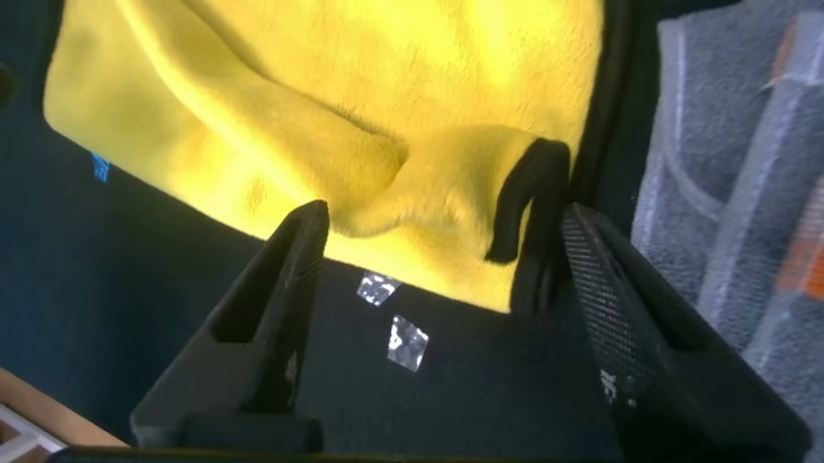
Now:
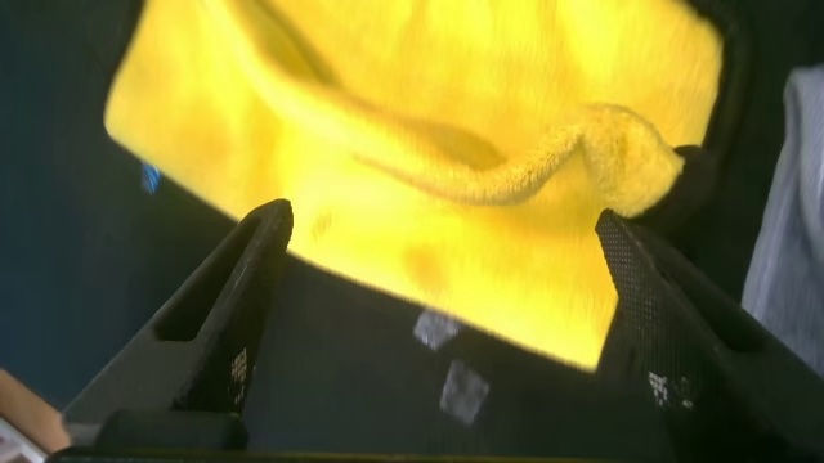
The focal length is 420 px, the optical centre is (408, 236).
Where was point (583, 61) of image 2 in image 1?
[480, 23]
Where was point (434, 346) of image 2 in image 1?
[378, 304]
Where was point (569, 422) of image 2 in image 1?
[501, 361]
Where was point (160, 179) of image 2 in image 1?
[110, 170]
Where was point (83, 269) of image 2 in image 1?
[51, 263]
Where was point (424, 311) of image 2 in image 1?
[364, 273]
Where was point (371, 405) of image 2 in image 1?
[329, 363]
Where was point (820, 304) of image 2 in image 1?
[693, 234]
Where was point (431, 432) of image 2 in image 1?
[384, 382]
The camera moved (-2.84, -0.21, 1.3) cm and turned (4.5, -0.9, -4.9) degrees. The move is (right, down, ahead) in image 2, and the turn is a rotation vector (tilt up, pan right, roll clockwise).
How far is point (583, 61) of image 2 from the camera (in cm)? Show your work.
In image 1: (480, 23)
Lens distortion: small
With the camera's turn undone = (480, 23) rotated by (-4.5, 0.9, 4.9) degrees = (500, 69)
Parallax in x = 500 − 583 = -83 px
Pixels from centre = 500 − 408 = 92 px
Depth = (focal length × move right − pixels from centre × move ahead) / parallax = (420 × (-2.84) − 92 × 1.3) / (-83) = (-1192.8 − 119.6) / (-83) = -1312.4 / (-83) = 15.8 cm
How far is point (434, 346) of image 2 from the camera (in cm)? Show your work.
In image 1: (378, 304)
Lens distortion: small
With the camera's turn undone = (378, 304) rotated by (-4.5, 0.9, 4.9) degrees = (377, 336)
Parallax in x = 377 − 434 = -57 px
Pixels from centre = 377 − 408 = -31 px
Depth = (focal length × move right − pixels from centre × move ahead) / parallax = (420 × (-2.84) − (-31) × 1.3) / (-57) = (-1192.8 − (-40.3)) / (-57) = -1152.5 / (-57) = 20.2 cm
